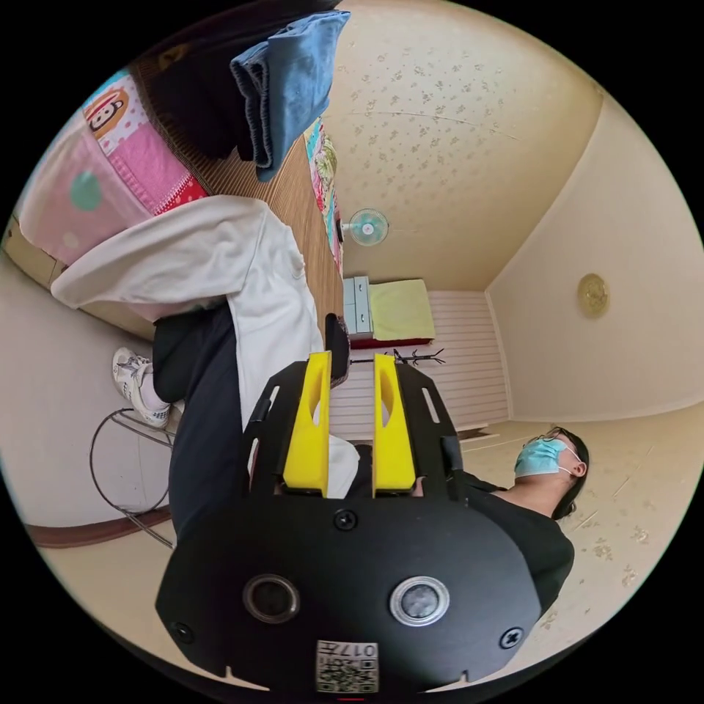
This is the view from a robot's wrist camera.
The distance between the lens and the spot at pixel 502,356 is 3.4 metres.
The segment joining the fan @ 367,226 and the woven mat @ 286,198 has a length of 1.7 metres.
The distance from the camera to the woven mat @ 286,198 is 0.6 metres.
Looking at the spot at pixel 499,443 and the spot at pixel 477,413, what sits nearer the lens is the spot at pixel 499,443.
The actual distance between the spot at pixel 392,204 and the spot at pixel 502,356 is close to 3.3 metres.
